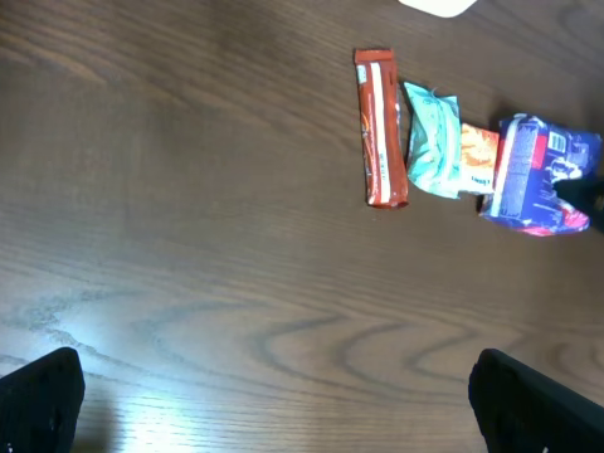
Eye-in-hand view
How far into the scene is the spot at (92, 121), counting from the camera in cm?

35.6

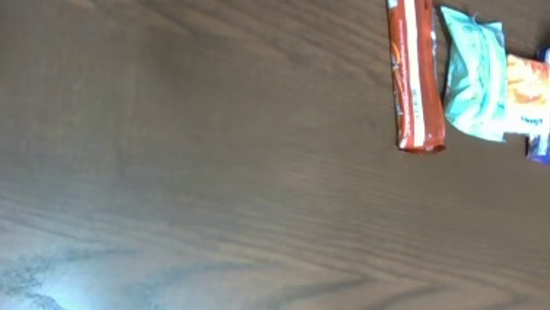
How far into the scene is the spot at (524, 176), counting from the camera in cm?

50.0

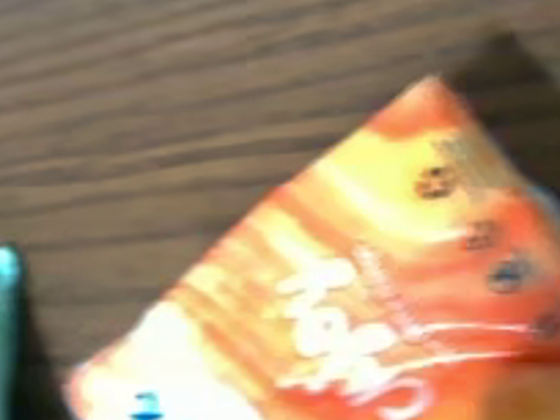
How far into the scene is the spot at (141, 385), counting from the camera in cm?

12.9

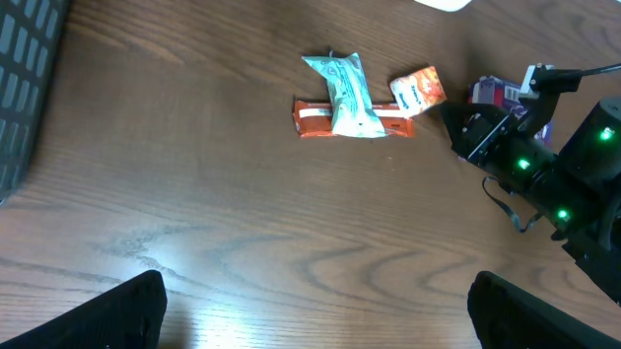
How far into the scene is the spot at (227, 104), counting from the camera in cm?

39.0

